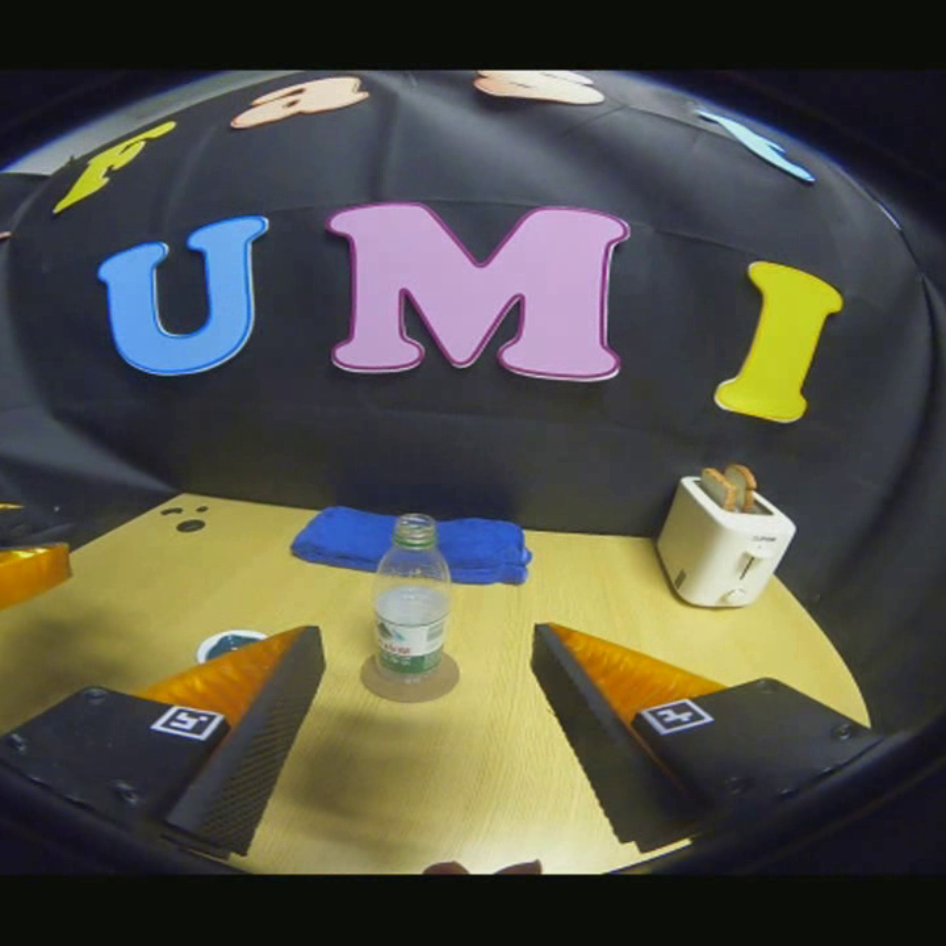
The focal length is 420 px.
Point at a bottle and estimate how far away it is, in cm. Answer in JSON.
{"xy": [411, 611], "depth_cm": 31.5}
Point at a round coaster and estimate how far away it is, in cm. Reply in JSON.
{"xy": [409, 679], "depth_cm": 37.2}
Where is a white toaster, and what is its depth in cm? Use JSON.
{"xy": [725, 547], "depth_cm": 44.0}
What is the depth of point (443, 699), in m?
0.360
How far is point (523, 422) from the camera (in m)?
0.601
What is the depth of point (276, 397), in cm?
64.4
